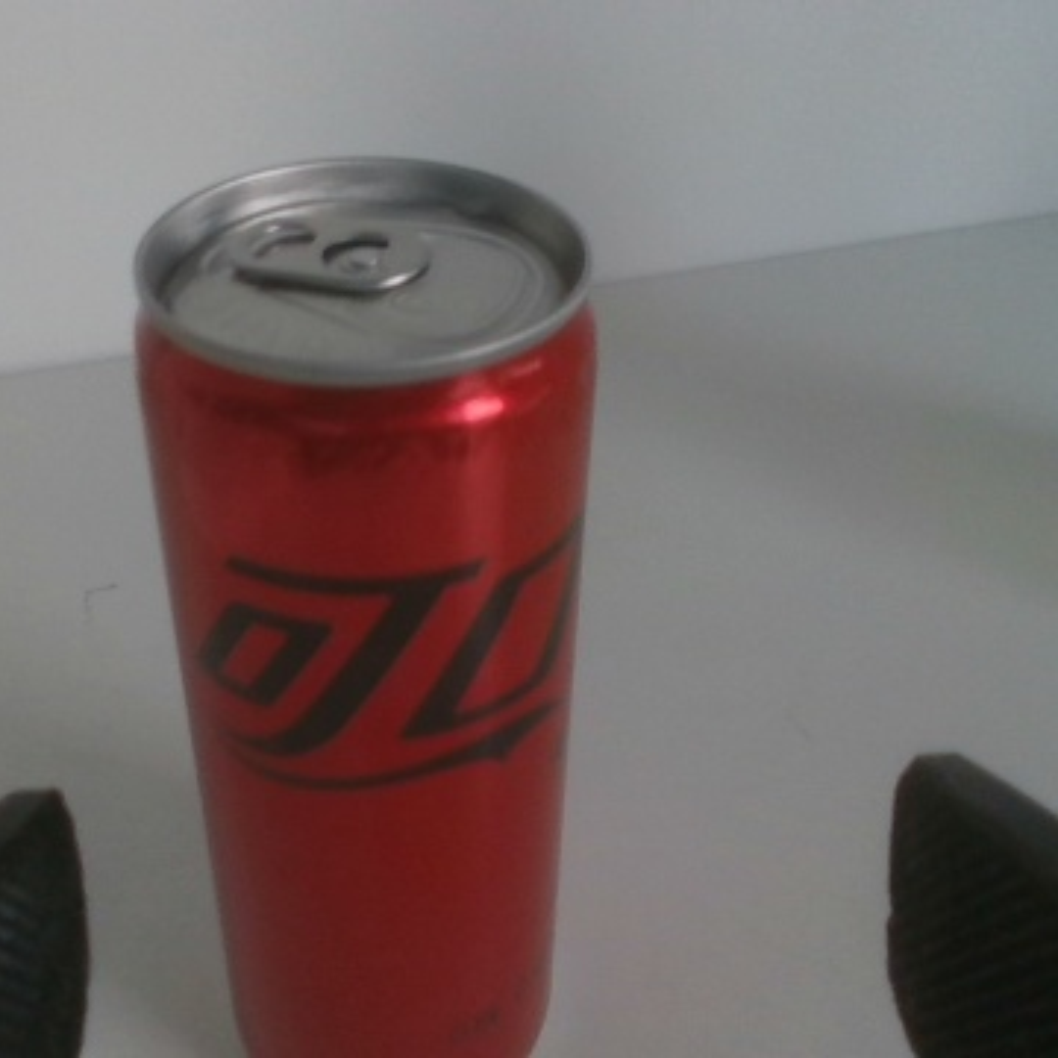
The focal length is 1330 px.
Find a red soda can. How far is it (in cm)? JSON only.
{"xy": [371, 333], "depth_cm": 15.5}
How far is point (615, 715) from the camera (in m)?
0.310
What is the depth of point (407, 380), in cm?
14.8
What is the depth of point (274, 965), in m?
0.208
